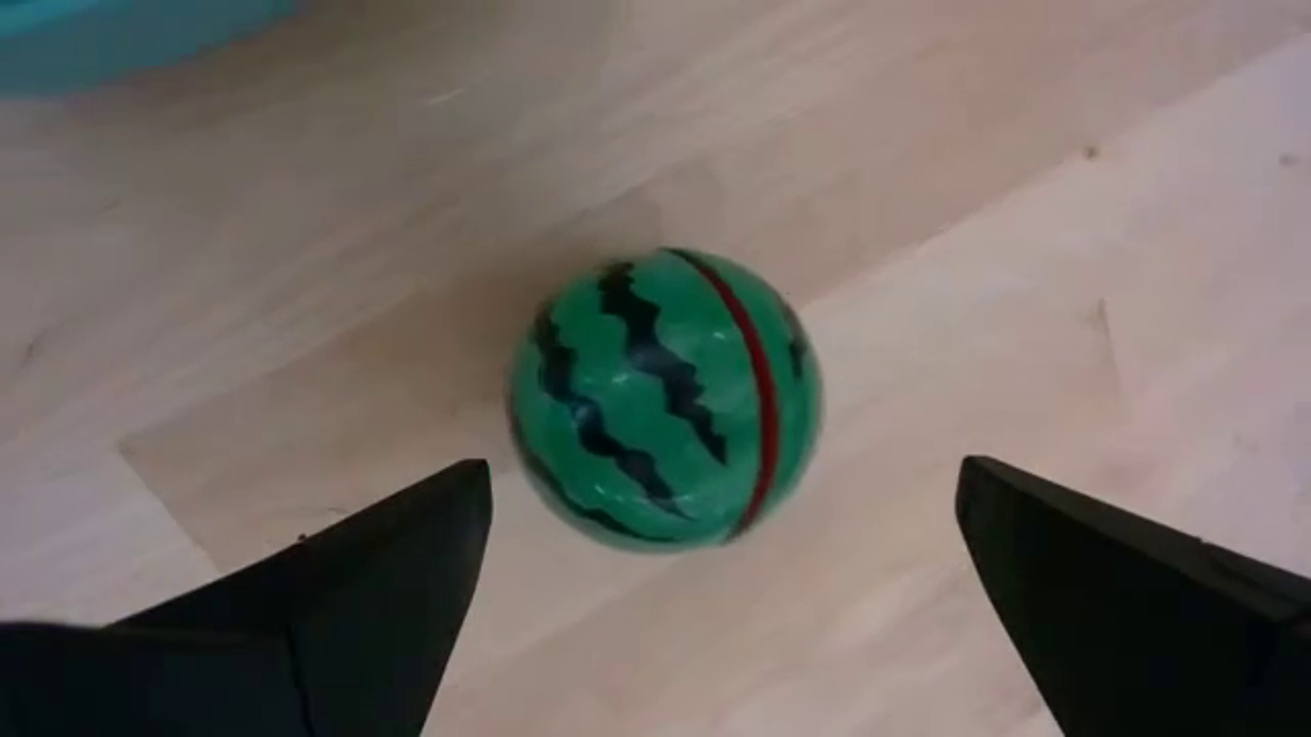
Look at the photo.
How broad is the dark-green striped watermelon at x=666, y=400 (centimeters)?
5.4
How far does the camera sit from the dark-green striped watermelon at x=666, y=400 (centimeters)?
10.7
